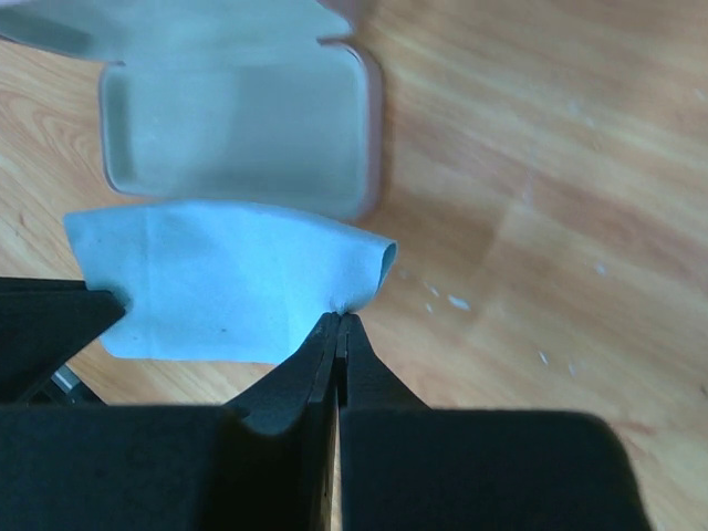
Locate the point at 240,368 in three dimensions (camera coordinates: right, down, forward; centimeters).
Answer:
(-6.3, 5.8, 26.6)

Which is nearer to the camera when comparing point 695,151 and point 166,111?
point 695,151

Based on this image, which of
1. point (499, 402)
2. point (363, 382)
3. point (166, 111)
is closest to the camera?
point (363, 382)

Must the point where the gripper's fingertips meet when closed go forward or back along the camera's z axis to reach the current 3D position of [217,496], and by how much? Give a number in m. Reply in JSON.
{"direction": "back", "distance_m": 0.115}

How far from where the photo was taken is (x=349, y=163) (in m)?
0.202

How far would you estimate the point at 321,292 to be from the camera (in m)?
0.149

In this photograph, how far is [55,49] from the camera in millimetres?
220

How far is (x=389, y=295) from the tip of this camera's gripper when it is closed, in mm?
63

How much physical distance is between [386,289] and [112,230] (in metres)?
0.112

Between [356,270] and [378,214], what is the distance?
7.0 centimetres

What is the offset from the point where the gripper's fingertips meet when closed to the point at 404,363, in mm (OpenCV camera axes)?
(26, 25, 64)

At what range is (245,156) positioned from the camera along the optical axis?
23.2 centimetres

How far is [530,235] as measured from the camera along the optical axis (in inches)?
6.85

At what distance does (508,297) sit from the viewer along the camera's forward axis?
183 mm

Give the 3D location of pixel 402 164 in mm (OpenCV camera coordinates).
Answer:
(20, -41, 194)

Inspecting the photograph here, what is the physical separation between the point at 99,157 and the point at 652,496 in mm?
326

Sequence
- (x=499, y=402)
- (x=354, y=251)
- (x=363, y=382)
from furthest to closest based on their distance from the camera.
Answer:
(x=499, y=402), (x=354, y=251), (x=363, y=382)

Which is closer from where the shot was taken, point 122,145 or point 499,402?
point 499,402

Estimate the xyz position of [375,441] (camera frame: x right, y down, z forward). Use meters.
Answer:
(0.001, 0.012, 0.032)

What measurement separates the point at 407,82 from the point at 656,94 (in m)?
0.086

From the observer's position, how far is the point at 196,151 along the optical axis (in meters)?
0.247

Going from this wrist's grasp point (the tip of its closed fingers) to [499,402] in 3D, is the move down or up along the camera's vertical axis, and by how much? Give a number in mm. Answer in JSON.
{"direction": "down", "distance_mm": 38}

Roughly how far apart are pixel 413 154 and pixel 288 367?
0.119 meters

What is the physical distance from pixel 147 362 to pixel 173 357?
0.132m

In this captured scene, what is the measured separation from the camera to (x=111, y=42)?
0.222 meters

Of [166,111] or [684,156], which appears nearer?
[684,156]

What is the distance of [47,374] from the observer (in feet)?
0.566
